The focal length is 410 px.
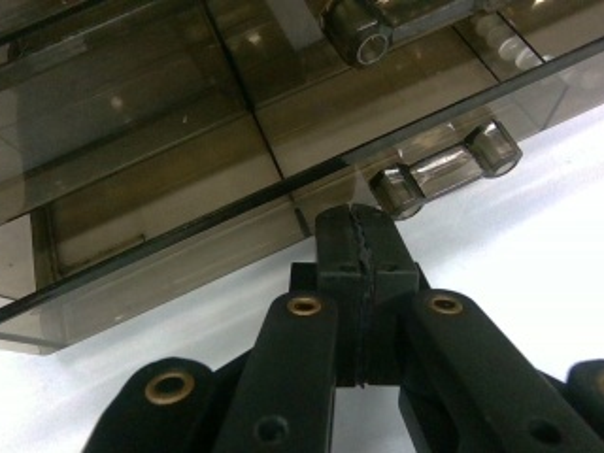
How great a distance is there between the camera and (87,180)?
0.086 meters

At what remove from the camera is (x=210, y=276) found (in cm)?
10.7

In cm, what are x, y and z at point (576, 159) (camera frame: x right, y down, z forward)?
(7.7, -1.9, 11.2)

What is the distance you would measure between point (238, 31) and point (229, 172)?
0.173 feet

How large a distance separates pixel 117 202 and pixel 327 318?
0.091 metres

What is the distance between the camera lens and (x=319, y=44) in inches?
3.18

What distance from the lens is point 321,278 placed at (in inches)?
2.85

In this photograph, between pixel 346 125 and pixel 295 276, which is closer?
pixel 295 276

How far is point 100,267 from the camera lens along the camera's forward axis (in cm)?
8.0

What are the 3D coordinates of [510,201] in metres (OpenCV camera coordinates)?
(0.057, -0.007, 0.111)

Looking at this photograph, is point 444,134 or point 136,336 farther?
point 136,336

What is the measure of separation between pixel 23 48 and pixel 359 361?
7.4 centimetres

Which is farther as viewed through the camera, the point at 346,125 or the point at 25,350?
the point at 346,125

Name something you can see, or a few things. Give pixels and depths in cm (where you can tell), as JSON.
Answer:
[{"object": "lowest drawer", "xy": [127, 255], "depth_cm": 8.0}, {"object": "clear bar handle", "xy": [444, 170]}]

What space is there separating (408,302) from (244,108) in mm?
53

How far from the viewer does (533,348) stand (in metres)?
0.096

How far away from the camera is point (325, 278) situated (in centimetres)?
7.2

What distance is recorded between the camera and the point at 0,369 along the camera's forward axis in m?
0.118
